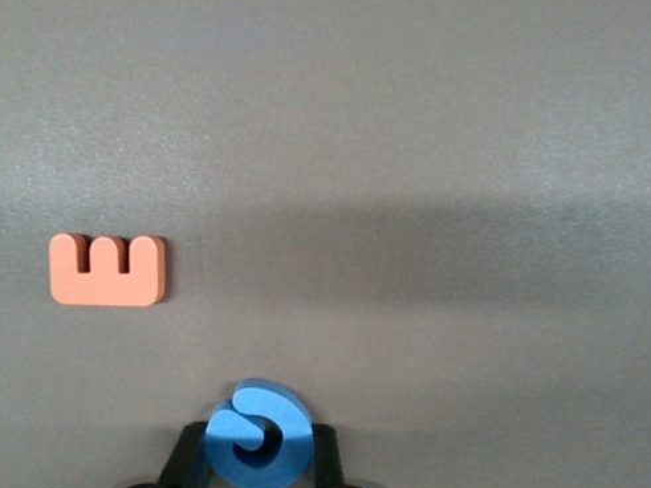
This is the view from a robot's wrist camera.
Prompt: What distance is there between the curled blue letter near x=257, y=435 and pixel x=251, y=236? Tell me briefly.
Response: 2.3 inches or so.

Prompt: How far would I have to move to get from pixel x=106, y=285 to pixel x=422, y=385 in a straight line? Tell me briefly.
Response: Estimated: 3.9 inches.

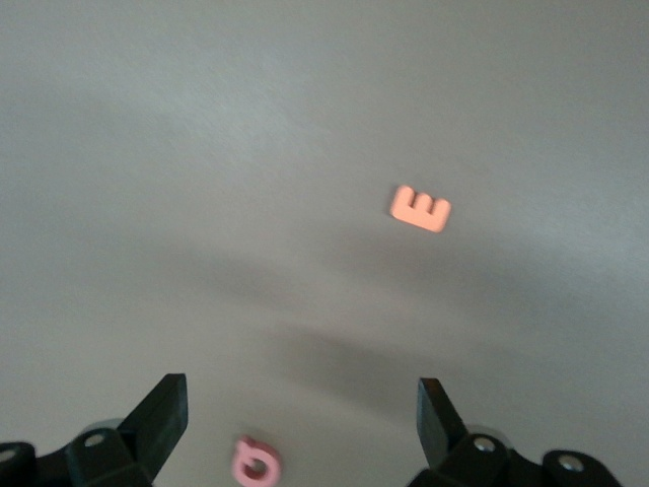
Prompt: What distance is there between pixel x=451, y=425 and the small pink letter near x=255, y=462? Tell me briefly.
Response: 8.4 inches or so.

Prompt: How far would I have to move to get from pixel x=614, y=364 to pixel x=196, y=131 in a straight line? Tell me briefly.
Response: Estimated: 12.1 inches.

